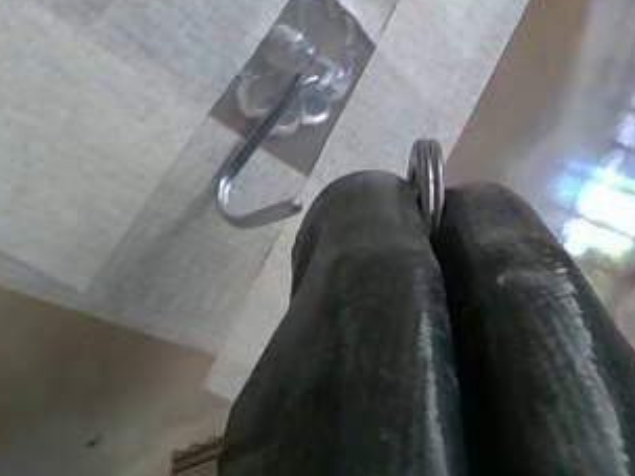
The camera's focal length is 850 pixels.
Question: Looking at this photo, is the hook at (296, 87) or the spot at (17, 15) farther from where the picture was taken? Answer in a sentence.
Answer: Of the hook at (296, 87) and the spot at (17, 15), the more remote from the camera is the hook at (296, 87).

